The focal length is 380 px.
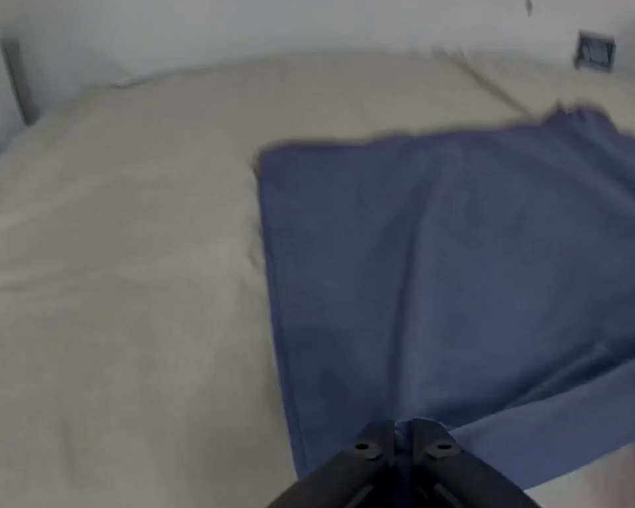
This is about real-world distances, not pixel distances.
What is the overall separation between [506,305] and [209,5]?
1.06 metres

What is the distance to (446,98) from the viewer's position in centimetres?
61.5

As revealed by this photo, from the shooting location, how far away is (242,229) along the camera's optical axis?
14.68 inches

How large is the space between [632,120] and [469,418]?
2.448 ft

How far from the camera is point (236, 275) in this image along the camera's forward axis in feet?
1.08

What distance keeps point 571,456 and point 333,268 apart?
9.26 inches

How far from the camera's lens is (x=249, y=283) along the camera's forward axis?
32.0 cm

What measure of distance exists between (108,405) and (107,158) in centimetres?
43.6

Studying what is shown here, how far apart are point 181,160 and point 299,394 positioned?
0.38 meters

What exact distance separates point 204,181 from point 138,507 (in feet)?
1.18

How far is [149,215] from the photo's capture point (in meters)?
0.41

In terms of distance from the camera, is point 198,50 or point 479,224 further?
point 198,50

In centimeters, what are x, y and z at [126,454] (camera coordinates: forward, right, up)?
(21.8, -13.7, -13.3)

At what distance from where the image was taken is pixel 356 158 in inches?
18.06

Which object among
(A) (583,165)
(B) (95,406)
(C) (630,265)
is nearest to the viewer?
(B) (95,406)

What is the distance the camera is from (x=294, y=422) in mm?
230

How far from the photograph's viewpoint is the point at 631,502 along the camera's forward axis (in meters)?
0.15

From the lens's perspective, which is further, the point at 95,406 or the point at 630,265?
the point at 630,265

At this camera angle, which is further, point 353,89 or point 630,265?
point 353,89

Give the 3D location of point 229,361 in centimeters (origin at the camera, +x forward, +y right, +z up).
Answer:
(26.6, -6.6, -7.7)

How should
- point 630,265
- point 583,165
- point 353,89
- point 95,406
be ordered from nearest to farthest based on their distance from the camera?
point 95,406 → point 630,265 → point 583,165 → point 353,89

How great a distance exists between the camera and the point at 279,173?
0.45 meters

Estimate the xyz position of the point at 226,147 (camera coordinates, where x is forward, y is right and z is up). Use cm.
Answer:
(51.4, -13.1, 14.8)
